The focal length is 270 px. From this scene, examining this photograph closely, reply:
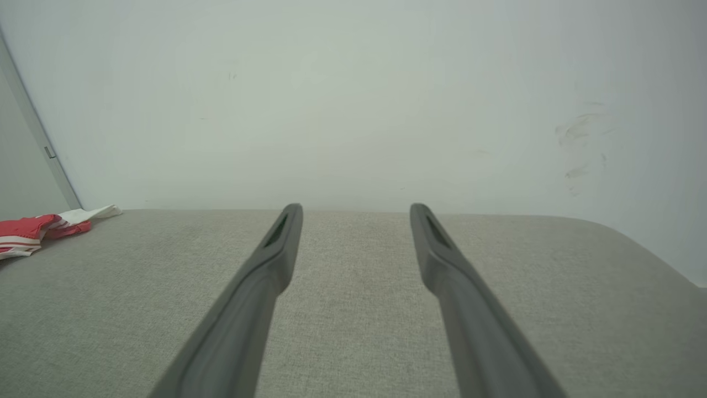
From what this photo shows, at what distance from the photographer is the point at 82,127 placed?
2.352 ft

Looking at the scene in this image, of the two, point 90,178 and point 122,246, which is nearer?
point 122,246

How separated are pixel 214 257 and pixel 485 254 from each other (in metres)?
0.36

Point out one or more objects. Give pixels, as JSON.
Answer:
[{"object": "garment", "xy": [27, 231]}]

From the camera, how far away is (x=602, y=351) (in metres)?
0.22

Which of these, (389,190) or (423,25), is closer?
(423,25)

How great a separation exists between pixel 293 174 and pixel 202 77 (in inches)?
11.92

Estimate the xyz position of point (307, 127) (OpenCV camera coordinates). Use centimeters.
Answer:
(-10.1, -15.7, 61.9)

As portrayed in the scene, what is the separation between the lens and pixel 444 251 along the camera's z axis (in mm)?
81

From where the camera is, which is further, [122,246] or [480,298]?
[122,246]

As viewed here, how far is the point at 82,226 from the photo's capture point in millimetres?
465

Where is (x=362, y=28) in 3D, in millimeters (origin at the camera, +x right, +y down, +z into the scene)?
(21, -331, 526)

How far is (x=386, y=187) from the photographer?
25.37 inches

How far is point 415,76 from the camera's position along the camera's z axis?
0.55 meters

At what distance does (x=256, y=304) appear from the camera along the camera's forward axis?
0.07m

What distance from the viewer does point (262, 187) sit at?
0.70 metres

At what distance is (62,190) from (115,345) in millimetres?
886

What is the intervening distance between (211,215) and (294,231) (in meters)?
0.49
